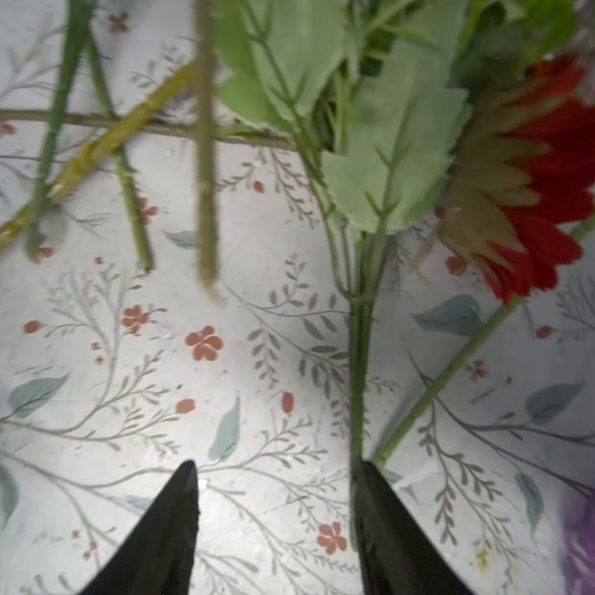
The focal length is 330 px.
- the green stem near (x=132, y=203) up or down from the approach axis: up
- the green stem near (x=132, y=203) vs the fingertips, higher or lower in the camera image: higher
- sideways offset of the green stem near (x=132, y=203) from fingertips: 69 millimetres to the left
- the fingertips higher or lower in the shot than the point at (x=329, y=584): higher
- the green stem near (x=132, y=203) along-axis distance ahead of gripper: 103 millimetres
